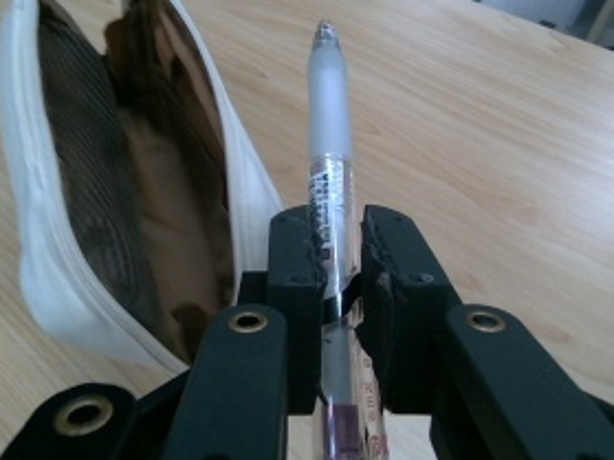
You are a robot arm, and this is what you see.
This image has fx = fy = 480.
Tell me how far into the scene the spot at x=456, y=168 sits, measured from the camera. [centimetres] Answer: 29.8 centimetres
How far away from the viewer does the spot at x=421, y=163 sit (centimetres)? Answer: 30.0 centimetres
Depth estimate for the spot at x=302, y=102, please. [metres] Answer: 0.334 metres
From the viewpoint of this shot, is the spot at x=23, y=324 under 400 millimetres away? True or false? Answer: True
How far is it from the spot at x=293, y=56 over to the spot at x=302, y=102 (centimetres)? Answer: 5.4 centimetres
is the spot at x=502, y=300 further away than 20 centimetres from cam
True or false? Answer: True
